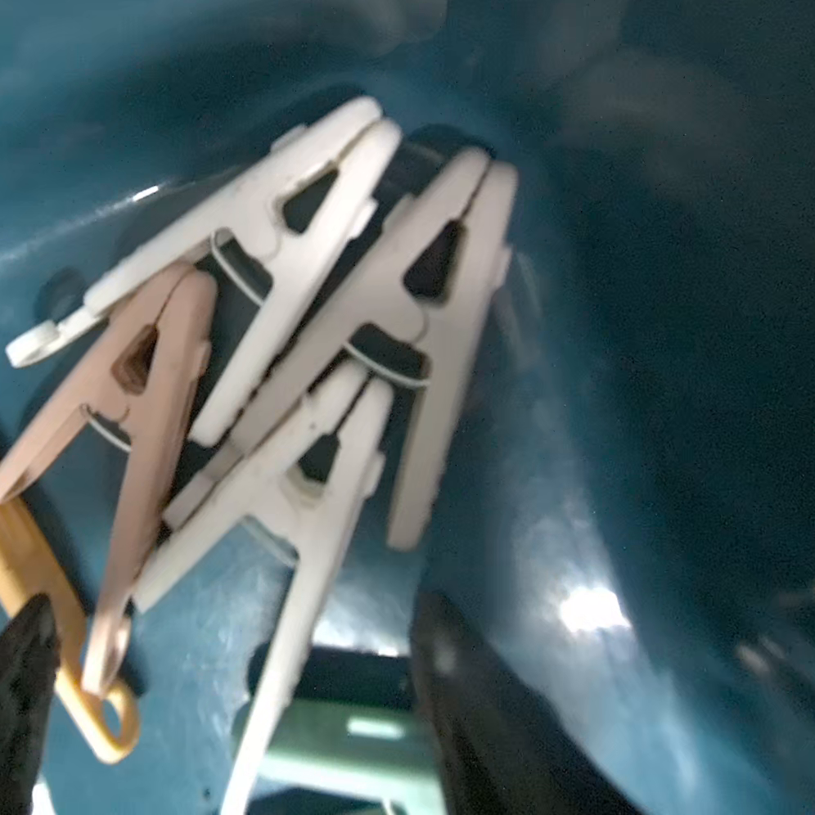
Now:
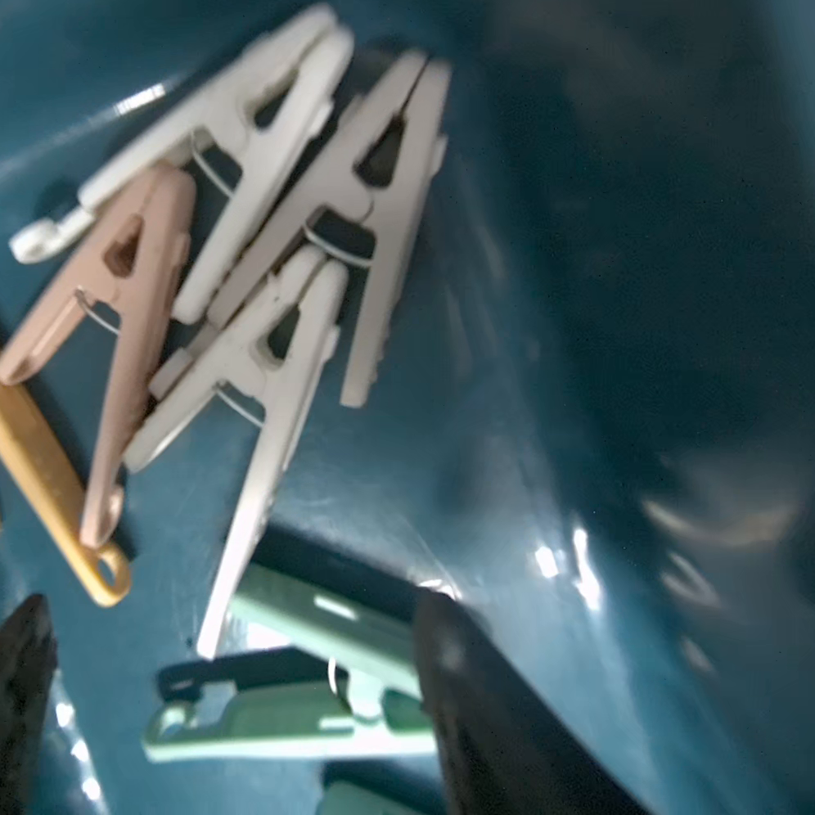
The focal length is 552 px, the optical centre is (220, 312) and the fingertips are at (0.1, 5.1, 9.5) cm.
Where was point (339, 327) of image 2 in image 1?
[384, 455]
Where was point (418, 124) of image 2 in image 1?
[480, 234]
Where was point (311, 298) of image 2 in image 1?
[352, 425]
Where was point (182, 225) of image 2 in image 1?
[202, 333]
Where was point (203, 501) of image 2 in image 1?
[224, 634]
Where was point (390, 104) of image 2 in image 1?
[447, 211]
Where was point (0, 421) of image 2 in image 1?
out of view
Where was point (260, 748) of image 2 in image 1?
out of view
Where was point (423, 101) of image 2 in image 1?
[486, 210]
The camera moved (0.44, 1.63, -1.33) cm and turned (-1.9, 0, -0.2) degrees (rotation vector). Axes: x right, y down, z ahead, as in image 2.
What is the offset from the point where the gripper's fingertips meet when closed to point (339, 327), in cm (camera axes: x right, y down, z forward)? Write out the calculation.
Match in image 1: (384, 455)
Lens distortion: small
Corrected for the turn = (384, 455) rotated by (1.9, 0, 0.2) degrees = (382, 436)
Shift in y = 436 - 327 = 109 px
Pixels from centre = 436 - 312 = 124 px
Depth = (focal length · move down - pixels from centre · move ahead) / shift = (552 · 1.63 - 124 · (-1.33)) / 109 = (899.76 - (-164.92)) / 109 = 1064.68 / 109 = 9.8 cm
Right of the camera = (x - centre x) · depth / focal length = (339 - 220) · 9.8 / 552 = 2.1 cm
Down from the camera = (y - centre y) · depth / focal length = (327 - 312) · 9.8 / 552 = 0.3 cm
From the fingertips = (right, down, depth) - fingertips = (2.1, 0.3, 9.8) - (0.1, 5.1, 9.5) = (2.0, -4.8, 0.3) cm
Would the fingertips close on that exact spot? no
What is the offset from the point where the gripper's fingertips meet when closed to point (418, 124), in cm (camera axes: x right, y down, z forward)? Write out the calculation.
Match in image 1: (480, 234)
Lens distortion: small, but non-square pixels can throw off triangulation
Depth by eye ≈ 9.2 cm
Right of the camera ≈ 3.3 cm
Down from the camera ≈ -2.9 cm
From the fingertips = (right, down, depth) - fingertips = (3.3, -2.9, 9.2) - (0.1, 5.1, 9.5) = (3.2, -8.0, -0.3) cm
Would the fingertips close on that exact spot? no
